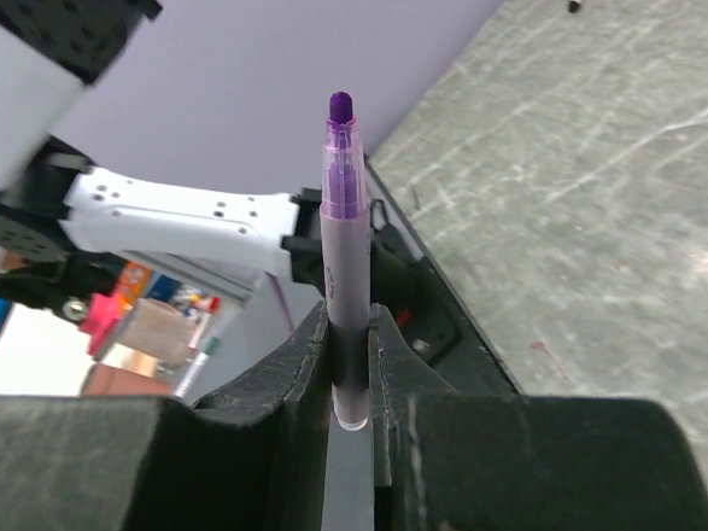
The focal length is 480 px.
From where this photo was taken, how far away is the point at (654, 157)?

The depth is 359 mm.

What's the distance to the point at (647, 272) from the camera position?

Looks like 327 mm.

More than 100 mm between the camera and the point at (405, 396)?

no

